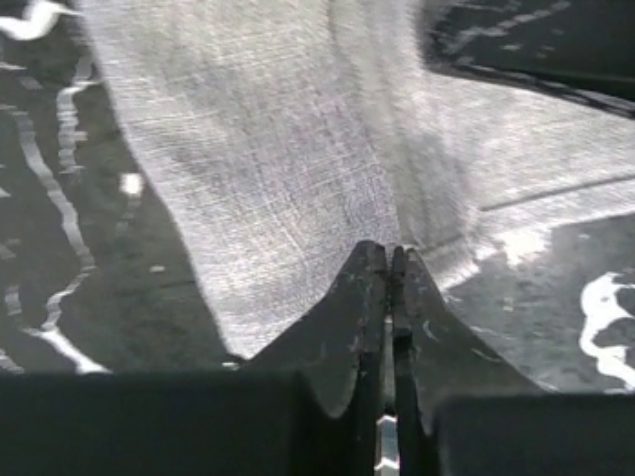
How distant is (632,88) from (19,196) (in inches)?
6.27

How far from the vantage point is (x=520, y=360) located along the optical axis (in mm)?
216

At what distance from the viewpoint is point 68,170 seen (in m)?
0.198

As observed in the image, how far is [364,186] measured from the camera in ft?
0.612

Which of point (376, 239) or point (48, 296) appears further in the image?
point (48, 296)

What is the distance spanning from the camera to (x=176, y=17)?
0.171 meters

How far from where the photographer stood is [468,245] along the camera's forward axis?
0.193 metres

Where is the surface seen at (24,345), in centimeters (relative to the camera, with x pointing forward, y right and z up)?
(22.4, -8.5, -3.1)

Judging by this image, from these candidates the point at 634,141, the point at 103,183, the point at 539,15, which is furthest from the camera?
the point at 103,183

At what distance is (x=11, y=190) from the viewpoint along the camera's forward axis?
201mm

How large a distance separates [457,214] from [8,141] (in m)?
0.120

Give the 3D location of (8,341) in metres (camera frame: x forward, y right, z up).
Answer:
(0.224, -0.090, -0.030)

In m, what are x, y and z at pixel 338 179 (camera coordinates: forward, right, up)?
(0.186, 0.006, 0.015)

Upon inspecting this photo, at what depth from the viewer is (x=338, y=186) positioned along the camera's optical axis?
7.36 inches

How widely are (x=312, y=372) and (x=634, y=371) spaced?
16.7 cm

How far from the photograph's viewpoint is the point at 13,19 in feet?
0.592

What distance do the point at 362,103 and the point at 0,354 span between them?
0.133 metres

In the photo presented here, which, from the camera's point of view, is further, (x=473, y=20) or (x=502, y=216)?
(x=502, y=216)

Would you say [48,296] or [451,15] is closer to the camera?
[451,15]

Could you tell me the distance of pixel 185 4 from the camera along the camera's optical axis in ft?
0.558

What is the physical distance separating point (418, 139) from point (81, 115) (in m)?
0.088

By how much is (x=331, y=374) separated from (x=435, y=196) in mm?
112

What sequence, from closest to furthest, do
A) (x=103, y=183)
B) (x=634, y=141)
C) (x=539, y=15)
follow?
1. (x=539, y=15)
2. (x=634, y=141)
3. (x=103, y=183)
